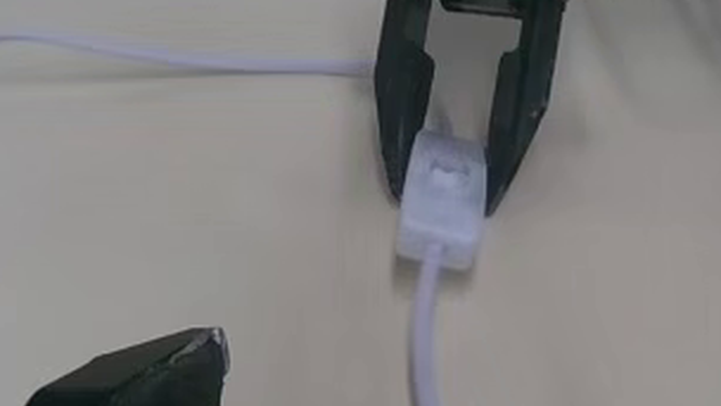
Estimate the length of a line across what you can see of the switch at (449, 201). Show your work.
Actual span ≈ 2.5 cm
Endpoints: (404, 191), (482, 209)
Apparent span = √((482 - 404)² + (209 - 191)²) = 80 px
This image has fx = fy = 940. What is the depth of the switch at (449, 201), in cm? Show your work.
Depth = focal length × actual span / apparent span = 940 × 2.5 / 80 = 29.4 cm
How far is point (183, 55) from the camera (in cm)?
38.2
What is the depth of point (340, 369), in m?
0.266
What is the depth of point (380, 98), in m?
0.312
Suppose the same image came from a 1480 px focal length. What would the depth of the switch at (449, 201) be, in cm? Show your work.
Depth = focal length × actual span / apparent span = 1480 × 2.5 / 80 = 46.2 cm
